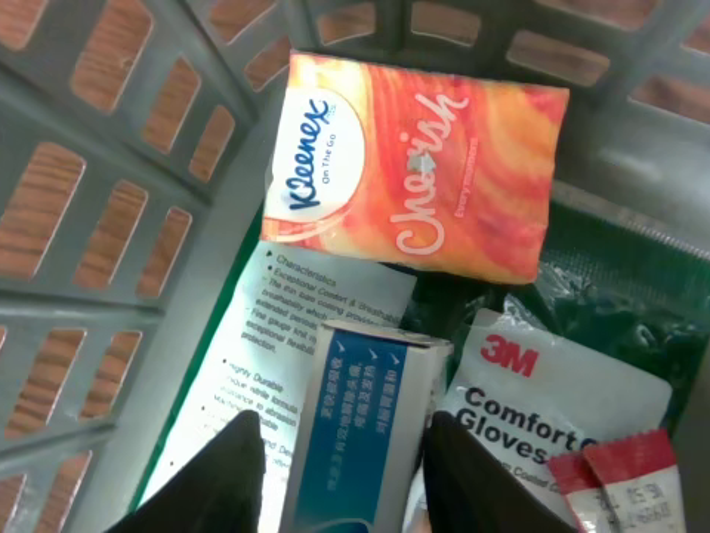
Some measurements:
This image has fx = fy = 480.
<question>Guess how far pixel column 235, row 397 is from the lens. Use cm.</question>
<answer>Its depth is about 14.2 centimeters.</answer>
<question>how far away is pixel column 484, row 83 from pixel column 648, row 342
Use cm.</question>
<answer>Somewhere around 9.0 centimeters.</answer>
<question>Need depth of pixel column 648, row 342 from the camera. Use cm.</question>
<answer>Roughly 14.4 centimeters from the viewpoint.</answer>
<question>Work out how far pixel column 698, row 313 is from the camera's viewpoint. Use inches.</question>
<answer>Somewhere near 5.8 inches.</answer>
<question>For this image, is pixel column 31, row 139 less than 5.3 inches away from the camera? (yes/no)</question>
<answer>Yes.</answer>
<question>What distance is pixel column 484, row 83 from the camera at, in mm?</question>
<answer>Approximately 124 millimeters.</answer>
